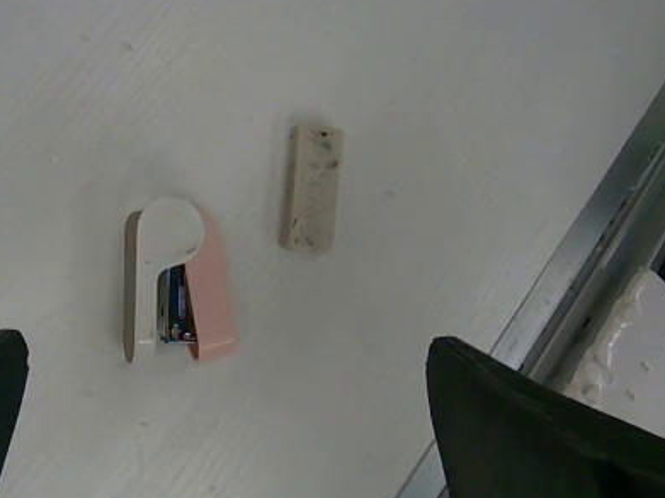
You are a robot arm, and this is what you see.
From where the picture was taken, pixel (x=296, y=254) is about 29 centimeters away.
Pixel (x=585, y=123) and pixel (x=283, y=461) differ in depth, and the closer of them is pixel (x=283, y=461).
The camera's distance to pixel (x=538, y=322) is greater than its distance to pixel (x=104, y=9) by 10 centimeters.
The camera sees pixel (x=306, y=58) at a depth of 29 centimeters.
